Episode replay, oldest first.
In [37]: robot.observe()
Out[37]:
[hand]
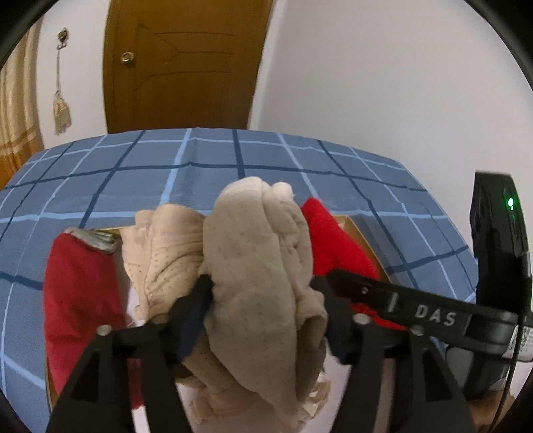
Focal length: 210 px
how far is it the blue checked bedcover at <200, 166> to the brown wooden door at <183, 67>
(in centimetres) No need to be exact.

97 cm.

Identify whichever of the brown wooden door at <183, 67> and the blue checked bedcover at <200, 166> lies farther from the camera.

The brown wooden door.

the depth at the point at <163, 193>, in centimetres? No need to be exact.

25 cm.

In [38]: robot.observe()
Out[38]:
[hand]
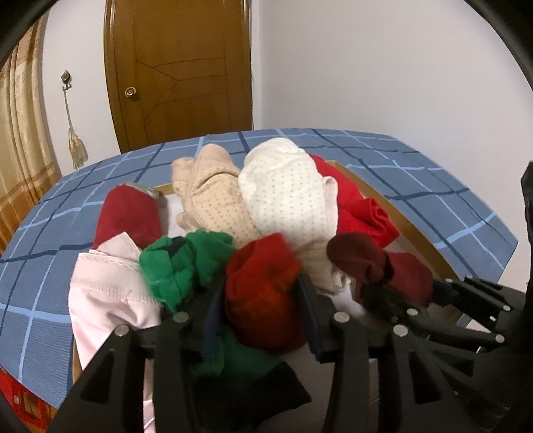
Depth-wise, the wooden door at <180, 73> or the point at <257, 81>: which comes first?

The wooden door at <180, 73>.

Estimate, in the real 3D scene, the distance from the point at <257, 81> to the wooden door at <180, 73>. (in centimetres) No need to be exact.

54 cm.

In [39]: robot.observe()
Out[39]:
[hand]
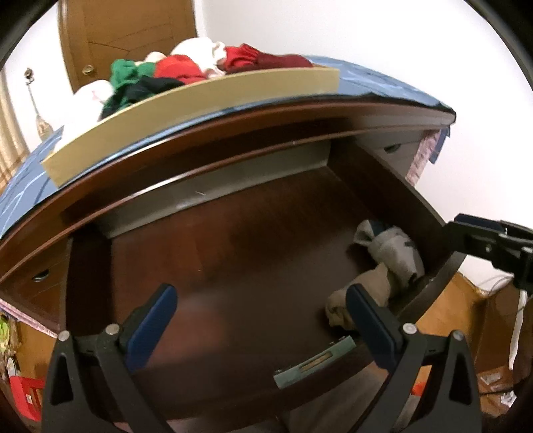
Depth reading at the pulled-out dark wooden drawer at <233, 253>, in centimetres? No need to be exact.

25 cm.

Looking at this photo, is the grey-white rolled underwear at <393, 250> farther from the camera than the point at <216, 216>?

No.

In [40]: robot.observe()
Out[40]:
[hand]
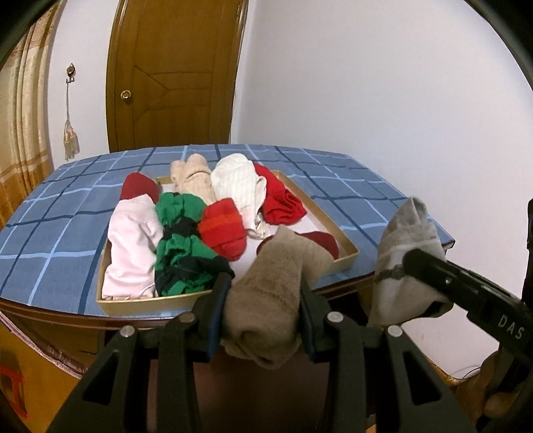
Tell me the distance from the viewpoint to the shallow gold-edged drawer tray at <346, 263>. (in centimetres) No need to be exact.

25 cm.

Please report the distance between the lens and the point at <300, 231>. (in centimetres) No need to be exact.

31 cm.

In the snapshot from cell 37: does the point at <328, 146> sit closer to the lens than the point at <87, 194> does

No.

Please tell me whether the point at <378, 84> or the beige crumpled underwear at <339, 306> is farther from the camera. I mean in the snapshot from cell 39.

The point at <378, 84>.

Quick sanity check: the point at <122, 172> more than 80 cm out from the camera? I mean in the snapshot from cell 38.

No.

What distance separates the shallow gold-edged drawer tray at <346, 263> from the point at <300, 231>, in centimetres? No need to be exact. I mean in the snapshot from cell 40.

9 cm.

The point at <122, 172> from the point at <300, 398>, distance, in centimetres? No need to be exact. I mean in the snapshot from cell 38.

47 cm.

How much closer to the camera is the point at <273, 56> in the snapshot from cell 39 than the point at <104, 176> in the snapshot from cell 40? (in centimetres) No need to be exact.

24 cm.

